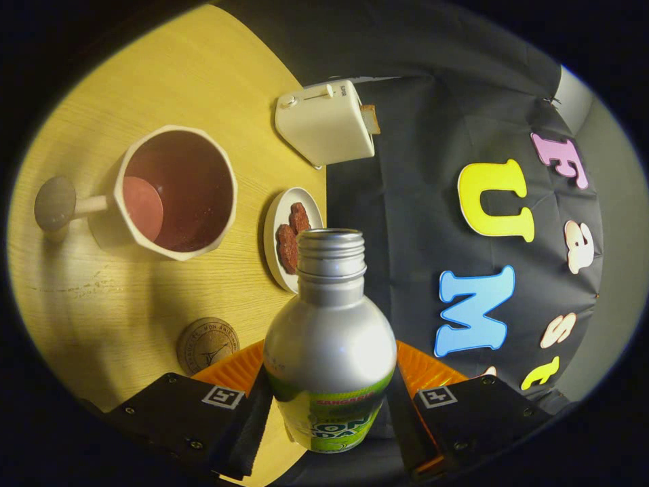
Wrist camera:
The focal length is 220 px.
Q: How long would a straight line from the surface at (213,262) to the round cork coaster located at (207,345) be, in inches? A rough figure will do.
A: The distance is about 4 inches.
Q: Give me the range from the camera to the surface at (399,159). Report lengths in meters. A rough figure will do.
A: That's 0.65 meters.
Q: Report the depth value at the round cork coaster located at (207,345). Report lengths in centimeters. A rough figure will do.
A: Its depth is about 18 centimeters.
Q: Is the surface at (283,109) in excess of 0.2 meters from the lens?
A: Yes.
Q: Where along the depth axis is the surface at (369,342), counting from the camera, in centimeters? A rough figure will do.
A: Roughly 8 centimeters.
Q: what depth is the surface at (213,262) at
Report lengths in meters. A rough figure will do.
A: It's roughly 0.22 meters from the lens.
